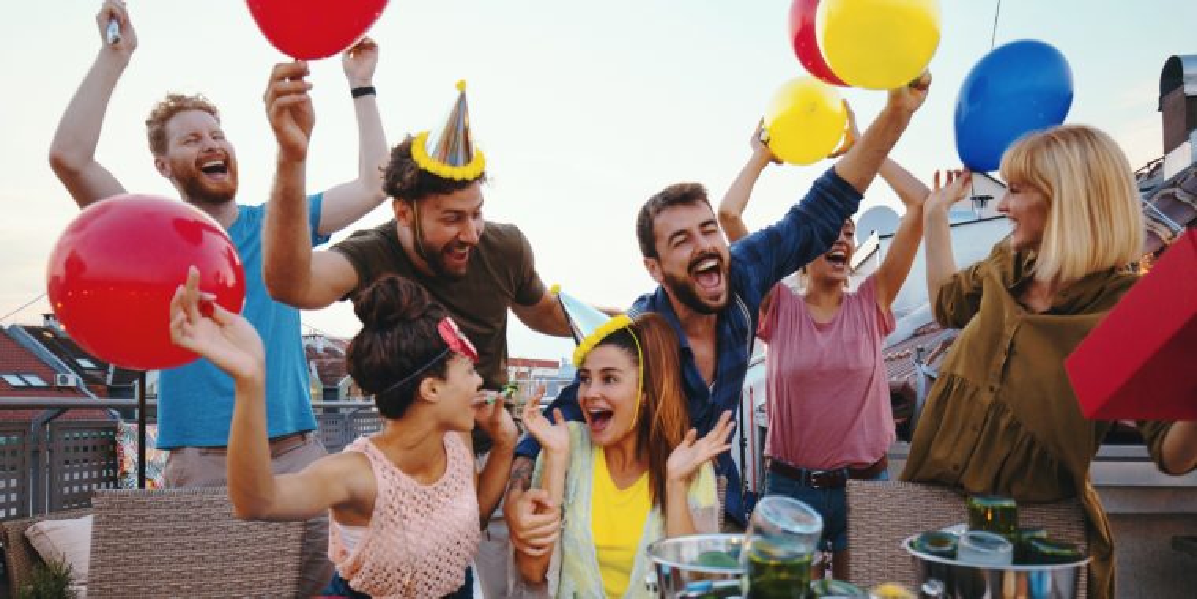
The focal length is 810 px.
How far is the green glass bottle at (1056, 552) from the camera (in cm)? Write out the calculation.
Opposite edges: (1028, 549), (1084, 552)
Actual span ≈ 7.4 cm
Span in the image = √((1084 − 1028)² + (552 − 549)²) = 56 px
Distance = focal length × actual span / span in the image = 810 × 7.4 / 56 = 107.0 cm
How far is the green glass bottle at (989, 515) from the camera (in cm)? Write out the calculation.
Opposite edges: (968, 517), (1018, 517)
Actual span ≈ 7.5 cm
Span in the image = 1018 − 968 = 50 px
Distance = focal length × actual span / span in the image = 810 × 7.5 / 50 = 121.5 cm
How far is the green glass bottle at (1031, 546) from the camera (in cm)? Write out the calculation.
Opposite edges: (1029, 528), (1029, 565)
Actual span ≈ 5.1 cm
Span in the image = 565 − 528 = 37 px
Distance = focal length × actual span / span in the image = 810 × 5.1 / 37 = 111.6 cm
